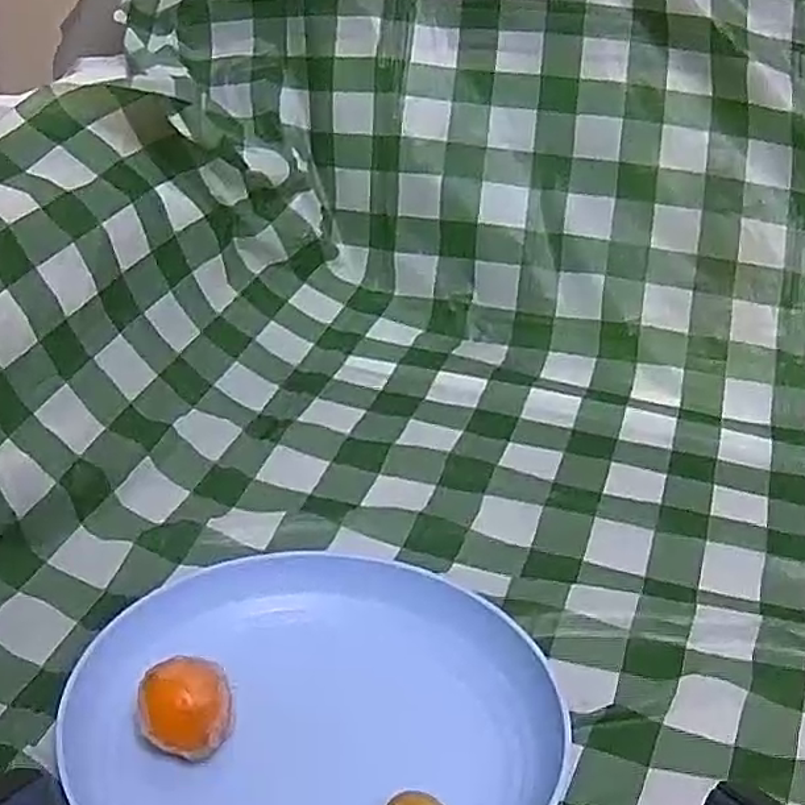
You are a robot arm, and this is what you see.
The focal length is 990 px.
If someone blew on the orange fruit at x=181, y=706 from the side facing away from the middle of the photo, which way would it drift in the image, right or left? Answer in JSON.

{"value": "right"}

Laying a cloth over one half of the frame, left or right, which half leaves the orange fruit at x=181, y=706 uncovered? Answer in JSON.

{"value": "right"}

